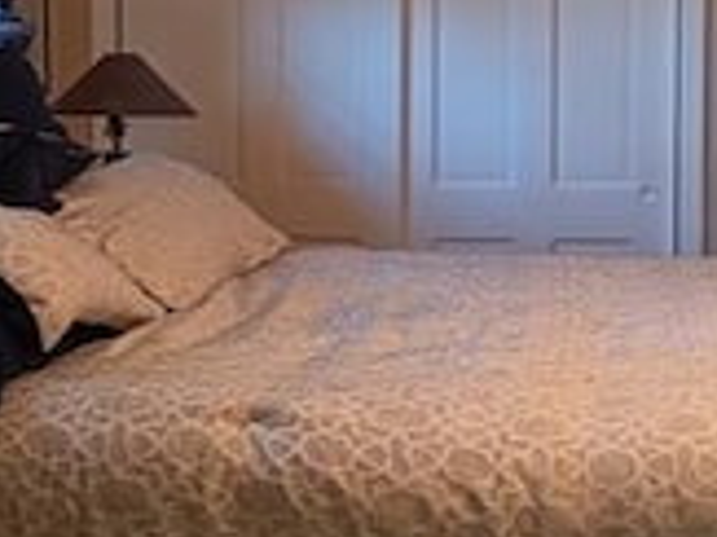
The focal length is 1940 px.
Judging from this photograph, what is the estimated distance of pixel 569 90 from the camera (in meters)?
5.67

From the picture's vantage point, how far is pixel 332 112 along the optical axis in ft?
18.8

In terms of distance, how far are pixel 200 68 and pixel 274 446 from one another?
3131 millimetres

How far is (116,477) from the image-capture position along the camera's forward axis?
2756 mm

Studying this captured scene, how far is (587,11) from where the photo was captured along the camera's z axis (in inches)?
222

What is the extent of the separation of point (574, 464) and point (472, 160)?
3092 millimetres

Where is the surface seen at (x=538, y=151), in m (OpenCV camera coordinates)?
(0.53, -0.35, 5.71)

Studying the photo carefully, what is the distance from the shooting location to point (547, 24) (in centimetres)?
565

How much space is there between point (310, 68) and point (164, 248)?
2129 millimetres

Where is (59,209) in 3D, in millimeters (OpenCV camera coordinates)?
(-556, -112, 3630)

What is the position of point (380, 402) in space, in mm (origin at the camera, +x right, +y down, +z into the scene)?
(33, 196, 2863)

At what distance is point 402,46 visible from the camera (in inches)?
224

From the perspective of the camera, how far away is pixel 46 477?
2.77m

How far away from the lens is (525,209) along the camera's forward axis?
574 centimetres

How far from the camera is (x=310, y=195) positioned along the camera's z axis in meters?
5.80
